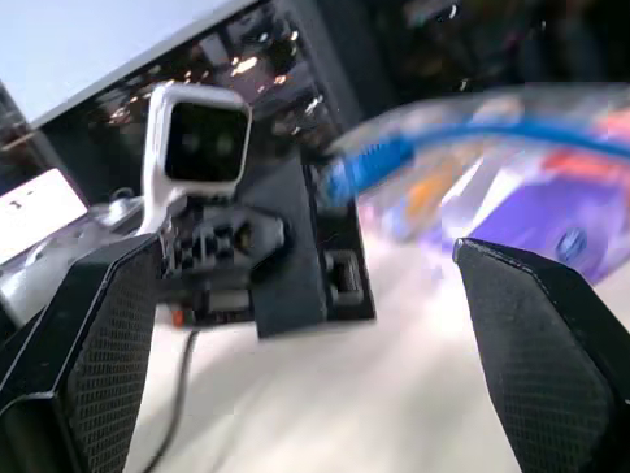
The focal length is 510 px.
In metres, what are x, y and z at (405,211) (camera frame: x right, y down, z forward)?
(0.092, -0.026, 0.536)

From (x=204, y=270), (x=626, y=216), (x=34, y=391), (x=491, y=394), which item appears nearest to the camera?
(x=34, y=391)

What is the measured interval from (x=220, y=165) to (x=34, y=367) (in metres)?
0.19

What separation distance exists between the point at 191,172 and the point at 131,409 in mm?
170

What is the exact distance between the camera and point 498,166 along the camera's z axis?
401 millimetres

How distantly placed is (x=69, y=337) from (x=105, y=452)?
1.8cm

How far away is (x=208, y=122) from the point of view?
0.763 feet

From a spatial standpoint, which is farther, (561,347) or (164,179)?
(164,179)

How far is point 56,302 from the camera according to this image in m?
0.07

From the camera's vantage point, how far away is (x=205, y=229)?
0.21 meters

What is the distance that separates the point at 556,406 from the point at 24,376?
0.226ft

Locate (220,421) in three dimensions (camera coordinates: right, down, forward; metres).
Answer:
(-0.075, 0.146, 0.402)

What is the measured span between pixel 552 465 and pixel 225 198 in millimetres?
177

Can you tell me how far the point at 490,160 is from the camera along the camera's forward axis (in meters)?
0.40

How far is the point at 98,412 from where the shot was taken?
2.62 inches

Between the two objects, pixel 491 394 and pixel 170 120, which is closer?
pixel 491 394

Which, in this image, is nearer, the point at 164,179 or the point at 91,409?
the point at 91,409

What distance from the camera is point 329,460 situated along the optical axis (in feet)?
1.06

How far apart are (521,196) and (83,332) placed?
1.271 ft

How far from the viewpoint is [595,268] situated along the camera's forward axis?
0.39 meters

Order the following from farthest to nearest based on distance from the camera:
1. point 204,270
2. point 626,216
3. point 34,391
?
point 626,216 > point 204,270 > point 34,391

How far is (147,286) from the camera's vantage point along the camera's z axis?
0.09m

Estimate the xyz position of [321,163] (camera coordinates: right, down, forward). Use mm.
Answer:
(2, -22, 156)
